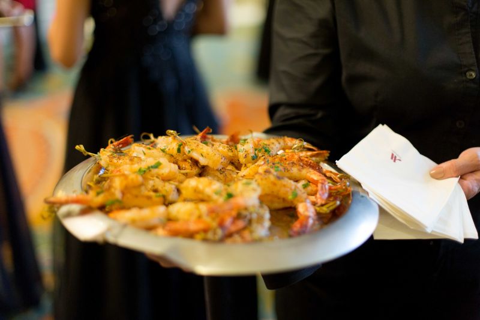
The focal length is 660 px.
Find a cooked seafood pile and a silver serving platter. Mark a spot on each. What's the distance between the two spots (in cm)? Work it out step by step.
Cooked seafood pile: at (213, 185), depth ~ 84.5 cm
Silver serving platter: at (219, 251), depth ~ 74.6 cm
Difference in the image plane ~ 7.1 cm
Depth difference = 84.5 - 74.6 = 9.9 cm
Straight-line distance = sqrt(difference in the image plane**2 + depth difference**2) = sqrt(7.1**2 + 9.9**2) = 12.2 cm
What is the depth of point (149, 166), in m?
0.884
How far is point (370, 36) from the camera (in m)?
1.099
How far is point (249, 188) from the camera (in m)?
0.826
